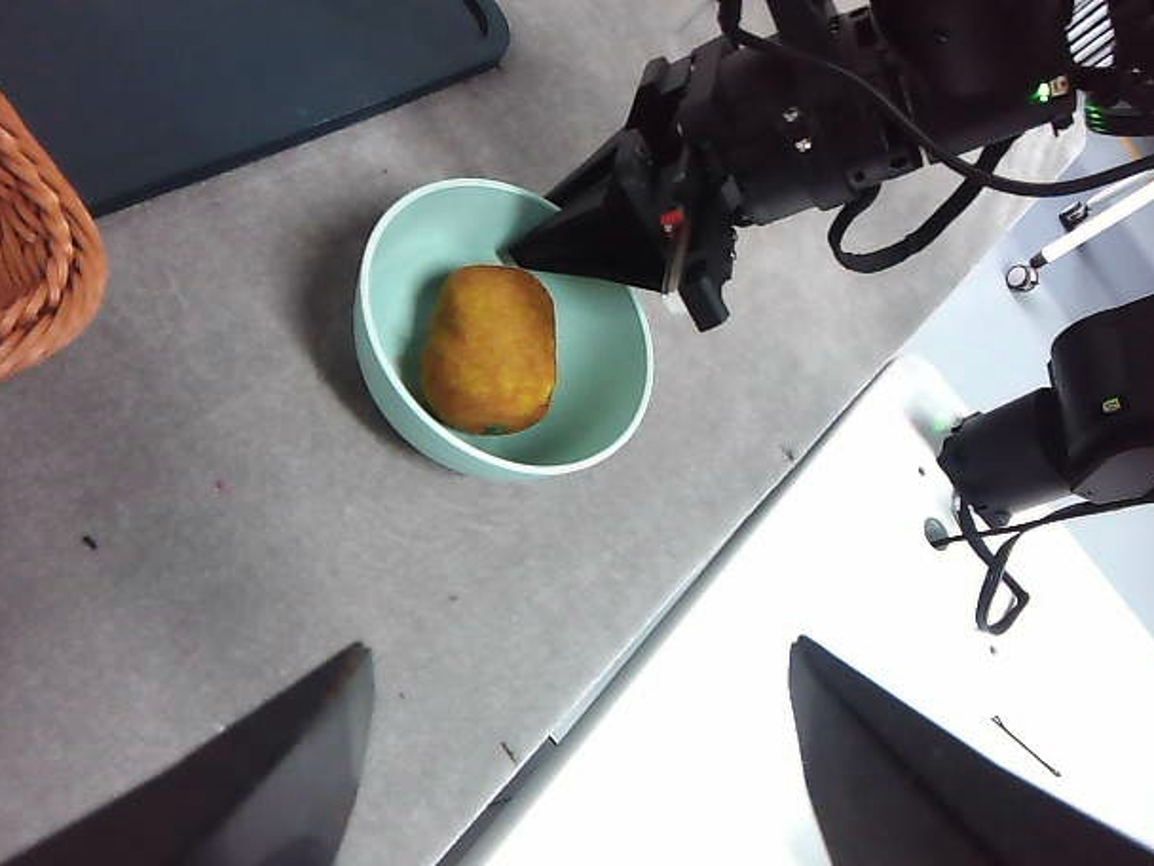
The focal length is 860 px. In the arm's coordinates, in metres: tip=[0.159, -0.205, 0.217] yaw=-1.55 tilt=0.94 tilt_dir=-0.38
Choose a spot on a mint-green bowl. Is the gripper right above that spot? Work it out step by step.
Mint-green bowl: at (448, 226)
Spot straight below the gripper: (300, 801)
Offset right in the picture: about 0.018 m
Offset up in the picture: about 0.212 m
Picture right, in the arm's axes = (cos(yaw), sin(yaw)) = (cos(-1.55), sin(-1.55)) = (0.021, -1.000)
Picture up, in the arm's axes = (-sin(yaw), cos(yaw)) = (1.000, 0.021)
Move = offset right * picture right + offset up * picture up = 0.018 * (0.021, -1.000) + 0.212 * (1.000, 0.021) = (0.212, -0.014) m
Goal = tip + move = (0.159, -0.205) + (0.212, -0.014) = (0.371, -0.219) m
Length of the move = sqrt(0.212^2 + (-0.014)^2) = 0.212 m
Lined up (within 0.02 m)? 0.212 >= 0.02, so no
